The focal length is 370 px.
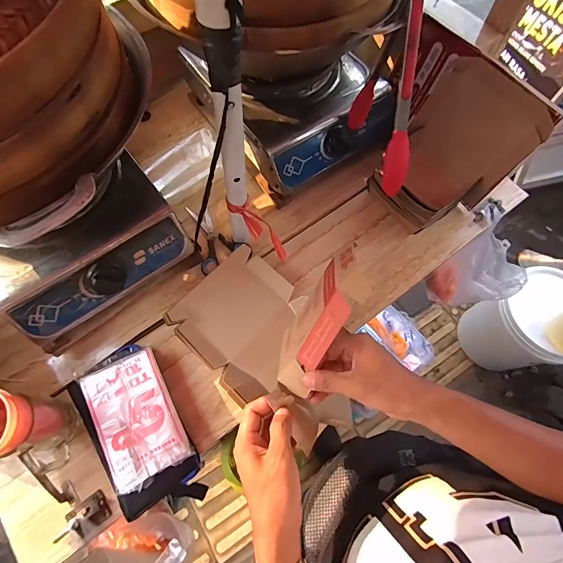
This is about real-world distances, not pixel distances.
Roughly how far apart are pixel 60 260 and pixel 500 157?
2.196ft

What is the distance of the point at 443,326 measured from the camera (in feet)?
4.79

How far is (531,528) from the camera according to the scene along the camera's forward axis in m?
0.31

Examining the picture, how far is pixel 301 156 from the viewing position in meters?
0.63

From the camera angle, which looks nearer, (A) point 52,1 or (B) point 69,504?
(A) point 52,1

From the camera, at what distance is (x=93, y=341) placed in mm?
587

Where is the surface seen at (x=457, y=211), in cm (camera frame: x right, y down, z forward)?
(33.1, -13.2, 69.4)

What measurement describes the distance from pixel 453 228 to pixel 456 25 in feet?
1.13

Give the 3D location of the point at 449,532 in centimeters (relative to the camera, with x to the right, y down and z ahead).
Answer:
(14.4, 21.5, 32.4)

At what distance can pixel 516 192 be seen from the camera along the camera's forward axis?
705mm

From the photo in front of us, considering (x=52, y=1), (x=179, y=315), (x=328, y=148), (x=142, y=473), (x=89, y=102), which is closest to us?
(x=52, y=1)

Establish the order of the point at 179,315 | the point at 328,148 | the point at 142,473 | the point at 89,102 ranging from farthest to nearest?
the point at 328,148 → the point at 179,315 → the point at 142,473 → the point at 89,102

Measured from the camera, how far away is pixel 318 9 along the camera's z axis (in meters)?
0.45

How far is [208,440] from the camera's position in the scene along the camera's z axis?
540 mm

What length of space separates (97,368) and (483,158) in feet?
2.20

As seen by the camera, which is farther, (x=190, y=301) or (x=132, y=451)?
(x=190, y=301)

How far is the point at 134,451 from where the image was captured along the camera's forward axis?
0.49 metres

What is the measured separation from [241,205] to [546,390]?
1.38 meters

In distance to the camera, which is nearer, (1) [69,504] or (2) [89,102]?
(2) [89,102]

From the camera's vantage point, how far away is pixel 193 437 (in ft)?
1.78

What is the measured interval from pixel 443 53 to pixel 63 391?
80.5 centimetres

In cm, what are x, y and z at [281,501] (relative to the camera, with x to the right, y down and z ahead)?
(0.0, 20.9, 35.7)

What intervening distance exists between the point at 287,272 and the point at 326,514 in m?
0.35
